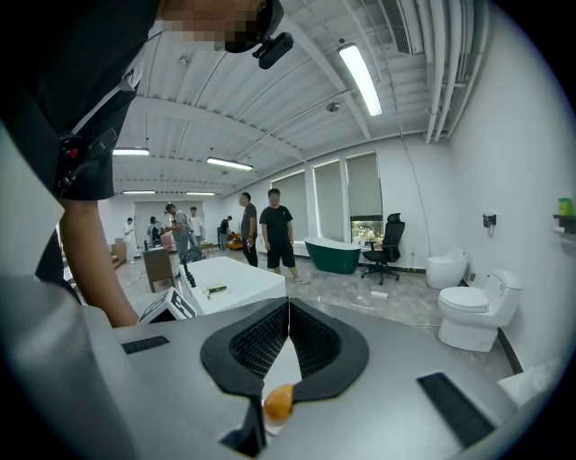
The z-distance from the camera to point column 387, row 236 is 7.1 feet.
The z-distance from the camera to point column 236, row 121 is 6.1 feet.
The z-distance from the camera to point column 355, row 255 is 7.8 feet.
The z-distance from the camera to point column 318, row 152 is 9.7 feet.
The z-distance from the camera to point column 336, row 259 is 8.3 feet.
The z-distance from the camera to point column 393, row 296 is 5.0 feet.
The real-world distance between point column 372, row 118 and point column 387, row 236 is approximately 7.2 feet.
